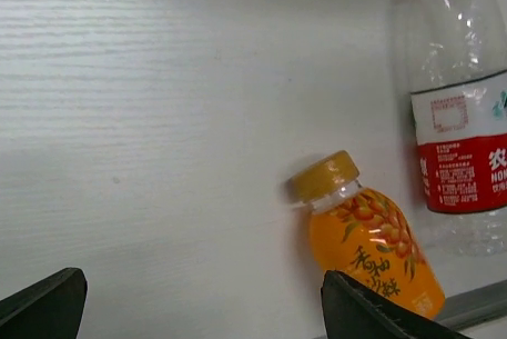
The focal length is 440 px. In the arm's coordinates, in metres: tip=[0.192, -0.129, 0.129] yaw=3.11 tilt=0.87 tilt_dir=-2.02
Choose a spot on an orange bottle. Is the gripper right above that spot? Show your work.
Orange bottle: pixel (362, 237)
Spot straight below the gripper: (122, 237)
Offset right in the image ~ 0.128 m
Offset up in the image ~ 0.001 m
Image right, in the arm's axes = (cos(yaw), sin(yaw)) = (cos(3.11), sin(3.11)) = (-1.000, 0.032)
Image up, in the arm's axes = (-sin(yaw), cos(yaw)) = (-0.032, -1.000)
Move = offset right * image right + offset up * image up = 0.128 * (-1.000, 0.032) + 0.001 * (-0.032, -1.000) = (-0.128, 0.003) m
New position = tip + move = (0.192, -0.129) + (-0.128, 0.003) = (0.064, -0.126) m
Length of the move = sqrt((-0.128)**2 + 0.003**2) = 0.128 m
Lined up (within 0.02 m)? 0.128 >= 0.02, so no
